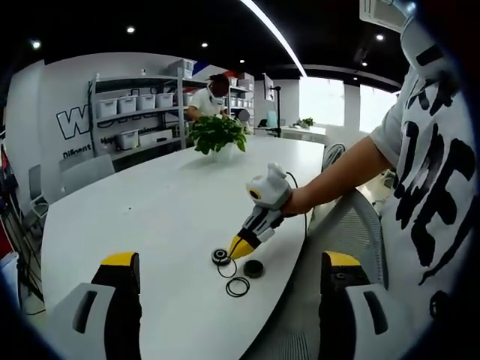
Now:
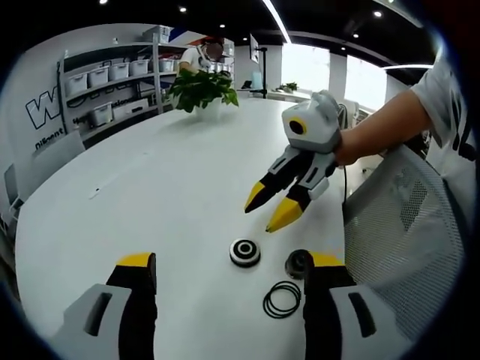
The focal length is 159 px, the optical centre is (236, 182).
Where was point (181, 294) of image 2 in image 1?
[179, 274]
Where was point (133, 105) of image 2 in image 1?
[158, 135]
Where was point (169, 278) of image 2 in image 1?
[174, 265]
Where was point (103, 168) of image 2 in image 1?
[133, 192]
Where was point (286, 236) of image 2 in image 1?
hidden
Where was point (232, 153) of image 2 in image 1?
[233, 193]
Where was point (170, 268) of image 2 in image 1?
[176, 260]
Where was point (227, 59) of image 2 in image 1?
[247, 94]
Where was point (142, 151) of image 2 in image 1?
[166, 184]
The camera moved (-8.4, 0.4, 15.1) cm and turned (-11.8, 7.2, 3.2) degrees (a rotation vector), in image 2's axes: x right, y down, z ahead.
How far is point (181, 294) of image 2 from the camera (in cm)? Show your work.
Same point in image 1: (179, 274)
Lens distortion: too large to triangulate
Depth ≈ 16.0 cm
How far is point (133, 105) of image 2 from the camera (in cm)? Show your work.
Same point in image 1: (158, 135)
Lens distortion: too large to triangulate
Depth ≈ 183.9 cm
